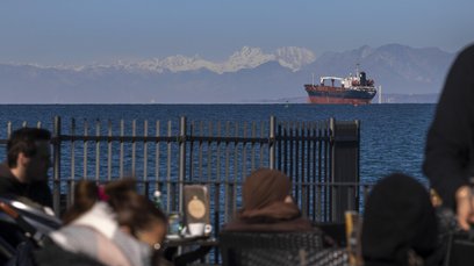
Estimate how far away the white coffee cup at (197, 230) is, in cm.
1568.6
